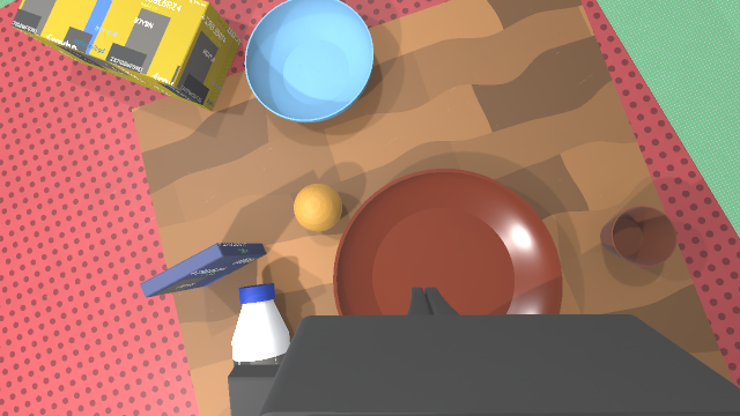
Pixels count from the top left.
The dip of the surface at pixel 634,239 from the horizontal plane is 0°.
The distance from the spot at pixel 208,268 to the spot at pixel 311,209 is 91 millimeters.
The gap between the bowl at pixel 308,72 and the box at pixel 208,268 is 115 millimeters.
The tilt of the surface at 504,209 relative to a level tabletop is 35°.
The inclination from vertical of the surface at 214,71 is 0°.
